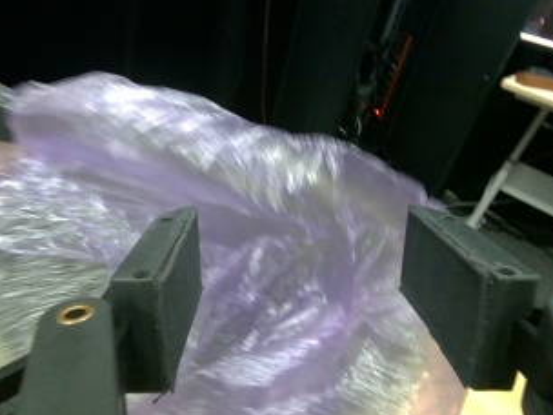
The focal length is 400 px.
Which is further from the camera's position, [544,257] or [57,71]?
[544,257]

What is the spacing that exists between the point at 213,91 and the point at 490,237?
1430 mm

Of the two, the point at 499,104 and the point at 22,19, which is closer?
the point at 22,19

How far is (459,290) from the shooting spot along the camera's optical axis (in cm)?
8.1

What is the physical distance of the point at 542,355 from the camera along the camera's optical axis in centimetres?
6.6

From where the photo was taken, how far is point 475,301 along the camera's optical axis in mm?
75

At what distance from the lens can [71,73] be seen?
1.319 meters

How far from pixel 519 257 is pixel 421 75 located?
36.70 inches

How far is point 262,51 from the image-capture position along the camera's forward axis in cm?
153.6

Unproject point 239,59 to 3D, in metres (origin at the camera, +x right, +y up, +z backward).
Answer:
(-0.150, 0.593, -1.571)

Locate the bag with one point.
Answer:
[264, 186]

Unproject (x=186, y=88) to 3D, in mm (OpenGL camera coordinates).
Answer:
(-370, 488, -1607)

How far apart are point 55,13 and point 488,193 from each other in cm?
181.4

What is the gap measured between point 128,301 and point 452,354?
0.216ft

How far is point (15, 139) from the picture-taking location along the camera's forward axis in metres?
0.207

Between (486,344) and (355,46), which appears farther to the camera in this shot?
(355,46)

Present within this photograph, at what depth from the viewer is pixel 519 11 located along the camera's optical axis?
1362 mm

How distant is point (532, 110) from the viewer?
1.606 meters
